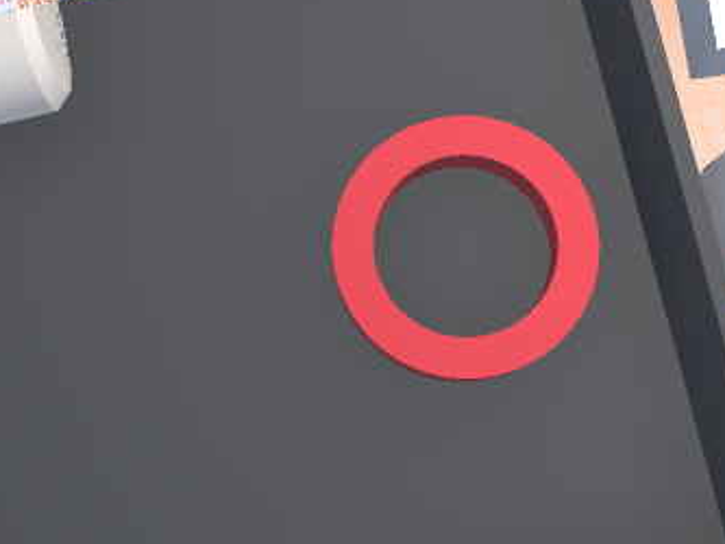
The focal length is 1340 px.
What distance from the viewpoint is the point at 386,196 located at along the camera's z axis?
552 millimetres

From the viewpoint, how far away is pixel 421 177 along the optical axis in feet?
1.896

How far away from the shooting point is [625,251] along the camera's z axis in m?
0.574

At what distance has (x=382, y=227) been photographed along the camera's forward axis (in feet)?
1.886

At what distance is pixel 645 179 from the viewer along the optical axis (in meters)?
0.553

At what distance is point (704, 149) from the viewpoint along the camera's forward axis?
584 millimetres

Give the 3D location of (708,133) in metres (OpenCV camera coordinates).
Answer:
(0.150, -0.060, 0.585)

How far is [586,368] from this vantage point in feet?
1.861

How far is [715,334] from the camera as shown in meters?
0.506

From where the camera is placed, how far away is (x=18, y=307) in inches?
22.39
